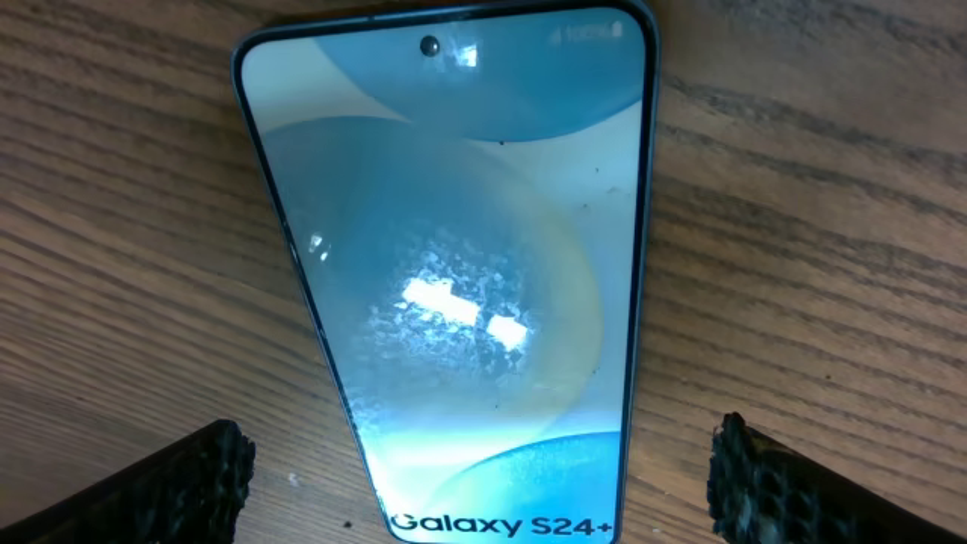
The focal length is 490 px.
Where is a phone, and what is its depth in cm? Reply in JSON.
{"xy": [451, 123], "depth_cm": 9.0}
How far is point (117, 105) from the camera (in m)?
0.103
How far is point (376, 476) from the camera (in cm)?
14.8
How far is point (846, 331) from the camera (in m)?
0.117
